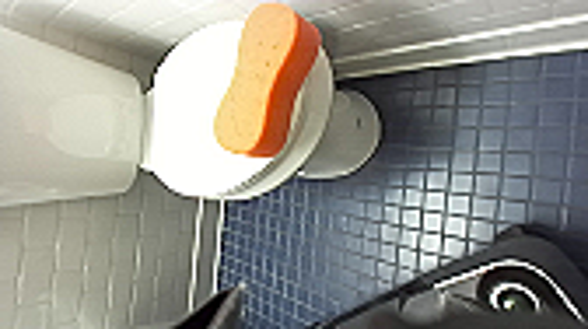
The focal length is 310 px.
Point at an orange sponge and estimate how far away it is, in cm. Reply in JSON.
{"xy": [281, 36], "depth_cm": 42.1}
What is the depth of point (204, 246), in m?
1.262
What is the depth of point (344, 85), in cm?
94.8
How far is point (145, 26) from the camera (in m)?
0.757
